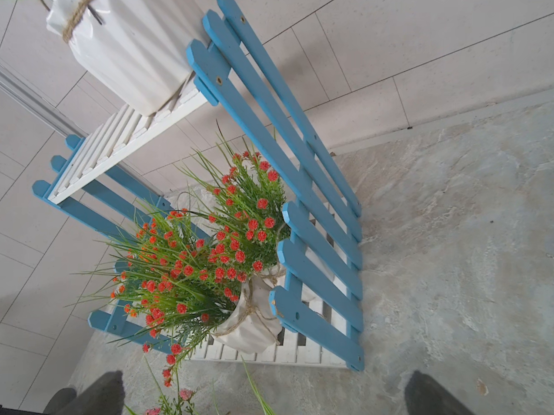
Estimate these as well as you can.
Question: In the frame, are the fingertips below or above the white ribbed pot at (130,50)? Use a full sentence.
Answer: In the frame, the fingertips are below the white ribbed pot at (130,50).

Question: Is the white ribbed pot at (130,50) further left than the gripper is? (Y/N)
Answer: Y.

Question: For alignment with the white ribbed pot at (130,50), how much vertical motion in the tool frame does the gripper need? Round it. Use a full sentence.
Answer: The up/down move of the end effector in its own frame that lines it up with the white ribbed pot at (130,50) is 9 centimeters up.

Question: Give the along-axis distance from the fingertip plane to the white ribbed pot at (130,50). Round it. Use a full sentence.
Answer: In the gripper's forward direction, the gap from the tips to the white ribbed pot at (130,50) measures 16 centimeters.

